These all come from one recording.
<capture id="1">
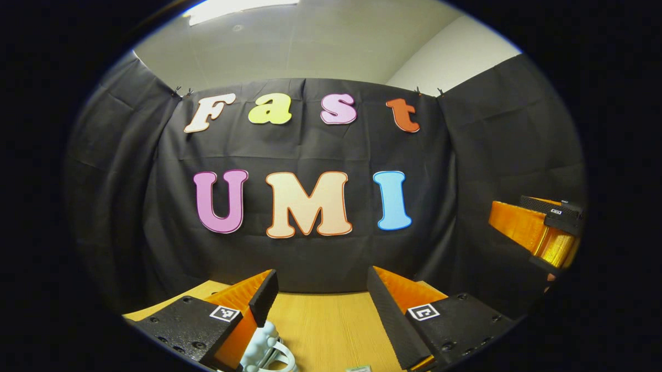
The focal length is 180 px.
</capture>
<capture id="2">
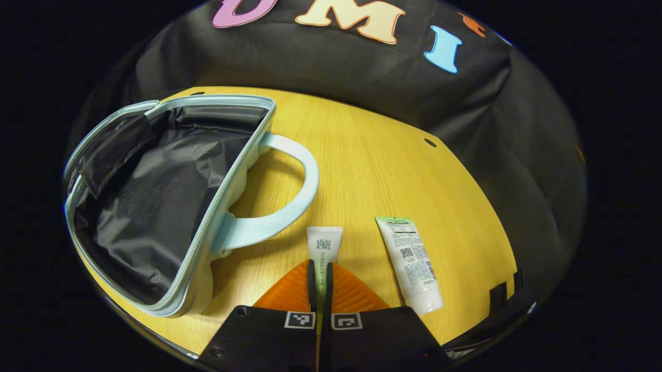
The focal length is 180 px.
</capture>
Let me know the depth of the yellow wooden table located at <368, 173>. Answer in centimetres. Approximately 27.7 centimeters.
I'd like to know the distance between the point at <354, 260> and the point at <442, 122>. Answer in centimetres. 73.4 centimeters
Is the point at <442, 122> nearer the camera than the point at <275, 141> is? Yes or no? no
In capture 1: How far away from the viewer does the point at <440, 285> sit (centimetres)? Approximately 58.7 centimeters.
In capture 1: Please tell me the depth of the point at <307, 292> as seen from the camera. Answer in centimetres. It's about 61.0 centimeters away.
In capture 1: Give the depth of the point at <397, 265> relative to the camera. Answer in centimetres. Its depth is about 66.4 centimeters.
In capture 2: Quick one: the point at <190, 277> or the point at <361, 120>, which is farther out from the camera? Looks like the point at <361, 120>.
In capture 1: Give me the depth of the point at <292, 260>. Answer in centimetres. Around 63.0 centimeters.
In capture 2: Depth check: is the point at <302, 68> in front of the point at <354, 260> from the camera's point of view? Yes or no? no
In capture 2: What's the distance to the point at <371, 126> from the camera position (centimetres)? Around 45.7 centimeters.
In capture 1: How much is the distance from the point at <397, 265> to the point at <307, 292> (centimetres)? The distance is about 41.0 centimeters.
